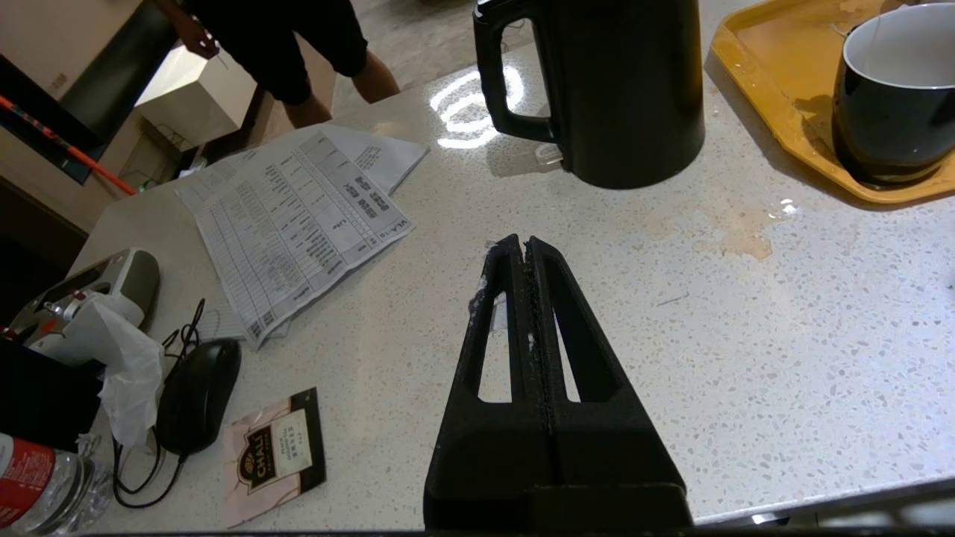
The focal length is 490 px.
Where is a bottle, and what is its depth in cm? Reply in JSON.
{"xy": [54, 483], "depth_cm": 42.1}
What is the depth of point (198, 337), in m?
0.531
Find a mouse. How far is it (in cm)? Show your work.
Location: (200, 381)
Edges: (176, 454), (214, 340)
Size in the image = sqrt((214 - 176)^2 + (454 - 340)^2) = 120 px
Physical size: about 11.0 cm
Distance from the camera = focal length * physical size / size in the image = 490 * 11.0 / 120 = 44.9 cm
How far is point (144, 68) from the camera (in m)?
2.465
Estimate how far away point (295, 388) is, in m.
0.452
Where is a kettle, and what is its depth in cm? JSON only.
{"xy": [618, 47], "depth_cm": 36.0}
